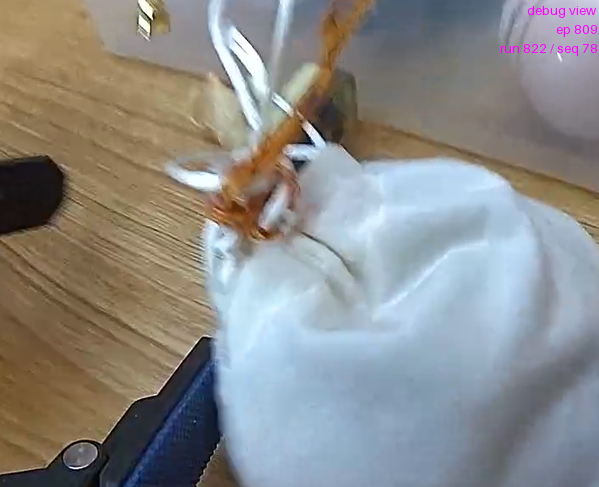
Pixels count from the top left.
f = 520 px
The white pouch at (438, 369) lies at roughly 7.9 cm from the camera.
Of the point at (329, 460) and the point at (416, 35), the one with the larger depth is the point at (416, 35).
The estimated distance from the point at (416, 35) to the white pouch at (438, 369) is 8.6 cm.
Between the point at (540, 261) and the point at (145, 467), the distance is 7.6 cm.
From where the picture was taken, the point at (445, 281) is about 8.7 cm away.
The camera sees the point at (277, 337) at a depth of 8.7 cm.
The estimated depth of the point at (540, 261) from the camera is 8.7 cm.
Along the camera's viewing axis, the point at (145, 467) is 7.5 cm out.
